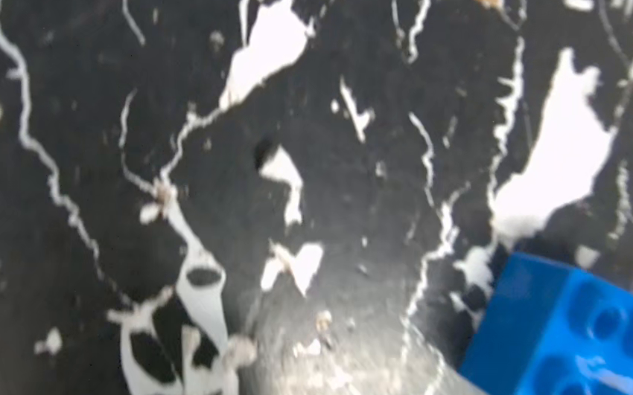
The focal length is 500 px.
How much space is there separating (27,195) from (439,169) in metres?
0.087

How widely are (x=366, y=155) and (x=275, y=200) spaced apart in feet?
0.072

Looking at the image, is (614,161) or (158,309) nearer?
(158,309)

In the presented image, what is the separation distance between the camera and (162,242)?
98 millimetres

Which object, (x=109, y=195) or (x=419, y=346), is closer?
(x=109, y=195)

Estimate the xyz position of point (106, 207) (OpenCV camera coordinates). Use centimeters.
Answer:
(-4.2, 0.2, 9.4)

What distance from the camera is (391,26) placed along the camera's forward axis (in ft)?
0.367

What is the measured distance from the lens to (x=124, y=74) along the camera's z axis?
0.309 ft

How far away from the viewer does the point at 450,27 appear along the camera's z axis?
11.6 centimetres

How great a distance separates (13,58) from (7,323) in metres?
0.047

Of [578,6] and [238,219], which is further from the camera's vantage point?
[578,6]

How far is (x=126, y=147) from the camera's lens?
95 mm

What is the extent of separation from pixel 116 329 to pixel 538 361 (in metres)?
0.088

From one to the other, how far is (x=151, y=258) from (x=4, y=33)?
0.152 feet

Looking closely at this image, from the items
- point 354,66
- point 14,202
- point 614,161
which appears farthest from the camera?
point 614,161

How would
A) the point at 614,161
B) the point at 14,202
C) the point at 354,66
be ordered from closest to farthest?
1. the point at 14,202
2. the point at 354,66
3. the point at 614,161

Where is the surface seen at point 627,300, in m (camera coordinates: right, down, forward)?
(0.065, 0.021, 0.114)

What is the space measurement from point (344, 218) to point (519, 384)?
0.161 feet

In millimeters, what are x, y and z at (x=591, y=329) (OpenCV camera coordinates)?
(55, 26, 108)

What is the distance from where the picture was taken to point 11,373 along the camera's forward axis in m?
0.089

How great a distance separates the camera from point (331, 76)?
0.108m

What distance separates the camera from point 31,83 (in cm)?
8.9

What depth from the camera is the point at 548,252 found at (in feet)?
0.428
